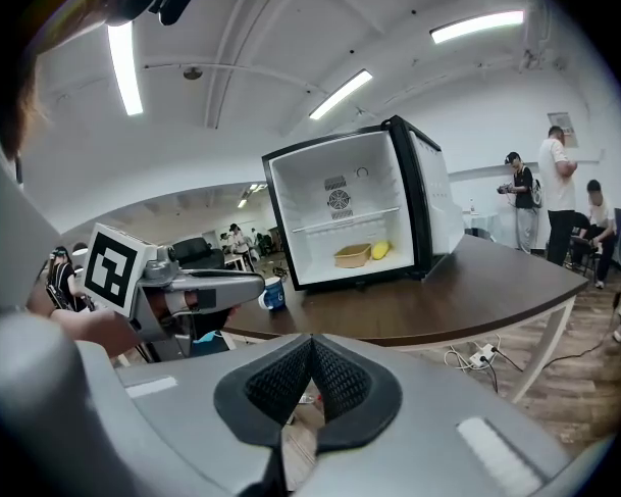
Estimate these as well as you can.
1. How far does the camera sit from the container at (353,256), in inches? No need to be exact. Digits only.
20
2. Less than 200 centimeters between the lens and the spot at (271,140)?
No
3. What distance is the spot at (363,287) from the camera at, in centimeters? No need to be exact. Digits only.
48
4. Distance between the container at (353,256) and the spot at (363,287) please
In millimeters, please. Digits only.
108
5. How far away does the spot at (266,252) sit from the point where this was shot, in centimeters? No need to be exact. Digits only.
453
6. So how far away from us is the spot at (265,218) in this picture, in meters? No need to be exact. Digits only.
4.83
